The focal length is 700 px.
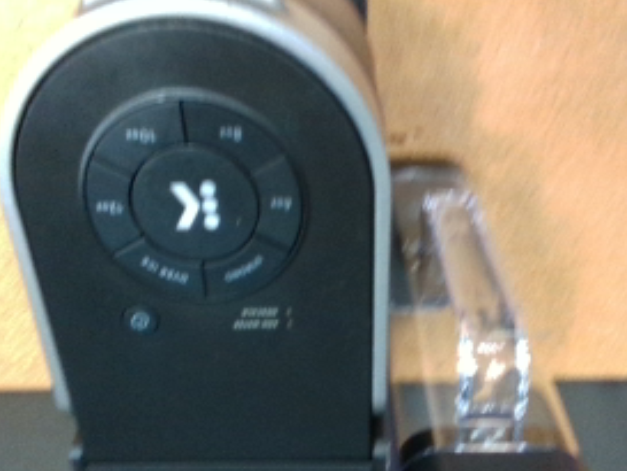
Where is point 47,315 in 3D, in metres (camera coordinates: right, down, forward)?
(-0.090, 0.027, 0.239)

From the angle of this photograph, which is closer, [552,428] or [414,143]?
[552,428]

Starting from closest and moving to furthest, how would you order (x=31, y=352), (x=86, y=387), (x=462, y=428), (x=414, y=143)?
(x=86, y=387) → (x=462, y=428) → (x=414, y=143) → (x=31, y=352)

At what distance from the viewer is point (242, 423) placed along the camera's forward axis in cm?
26.1

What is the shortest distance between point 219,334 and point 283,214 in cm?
5.2

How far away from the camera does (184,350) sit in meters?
0.244

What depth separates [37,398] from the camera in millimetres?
649

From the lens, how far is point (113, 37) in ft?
0.633

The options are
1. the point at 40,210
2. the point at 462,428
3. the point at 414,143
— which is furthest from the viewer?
the point at 414,143

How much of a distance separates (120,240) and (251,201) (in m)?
0.044

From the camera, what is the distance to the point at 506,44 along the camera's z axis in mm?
491

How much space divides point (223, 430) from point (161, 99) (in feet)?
0.417

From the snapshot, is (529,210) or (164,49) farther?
(529,210)

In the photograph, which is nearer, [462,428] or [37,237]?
[37,237]

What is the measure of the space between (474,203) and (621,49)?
20.3cm

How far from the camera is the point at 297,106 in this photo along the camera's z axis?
0.656ft

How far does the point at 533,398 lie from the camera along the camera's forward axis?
11.91 inches

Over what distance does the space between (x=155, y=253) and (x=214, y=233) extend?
2.1cm

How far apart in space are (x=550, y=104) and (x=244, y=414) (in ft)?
1.177

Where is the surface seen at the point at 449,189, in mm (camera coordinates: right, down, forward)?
(97, -33, 503)

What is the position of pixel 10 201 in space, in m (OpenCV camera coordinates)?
(-0.093, -0.011, 0.219)

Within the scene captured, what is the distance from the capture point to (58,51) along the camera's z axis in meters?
0.195

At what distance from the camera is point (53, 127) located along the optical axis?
206mm
